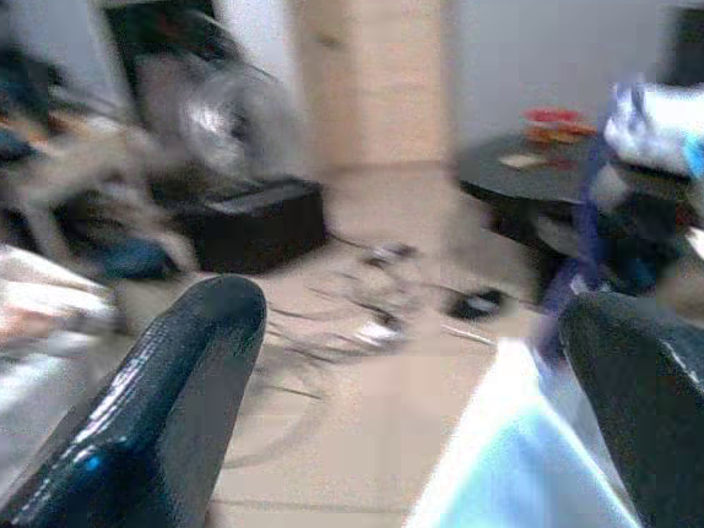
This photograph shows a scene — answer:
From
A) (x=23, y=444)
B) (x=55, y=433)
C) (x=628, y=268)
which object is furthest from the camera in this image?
(x=23, y=444)

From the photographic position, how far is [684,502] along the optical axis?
0.067m

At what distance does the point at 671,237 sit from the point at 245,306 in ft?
0.858

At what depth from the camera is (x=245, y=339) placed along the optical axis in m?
0.088

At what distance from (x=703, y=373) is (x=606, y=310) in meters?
0.024

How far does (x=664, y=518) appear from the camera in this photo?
0.072m

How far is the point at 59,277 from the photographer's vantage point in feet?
2.417

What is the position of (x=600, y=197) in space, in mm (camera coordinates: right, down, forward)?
(147, -39, 287)

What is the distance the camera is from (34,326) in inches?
23.57

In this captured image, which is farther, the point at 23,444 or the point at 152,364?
the point at 23,444

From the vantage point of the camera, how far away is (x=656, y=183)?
10.31 inches

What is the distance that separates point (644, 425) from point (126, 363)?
77 millimetres

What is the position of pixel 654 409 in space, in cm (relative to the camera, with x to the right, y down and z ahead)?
(4.5, 2.2, 7.2)

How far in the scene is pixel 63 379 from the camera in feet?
1.916

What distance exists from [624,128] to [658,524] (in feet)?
0.845

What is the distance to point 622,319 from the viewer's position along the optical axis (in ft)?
0.271

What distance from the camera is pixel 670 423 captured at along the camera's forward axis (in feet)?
0.226

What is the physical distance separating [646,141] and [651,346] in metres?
0.237

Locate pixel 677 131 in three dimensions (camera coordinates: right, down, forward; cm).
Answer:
(17.1, -7.0, 25.2)

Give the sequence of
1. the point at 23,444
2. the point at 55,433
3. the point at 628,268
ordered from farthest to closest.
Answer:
the point at 23,444 → the point at 628,268 → the point at 55,433

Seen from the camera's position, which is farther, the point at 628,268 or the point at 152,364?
the point at 628,268

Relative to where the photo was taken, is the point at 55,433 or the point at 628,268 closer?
the point at 55,433
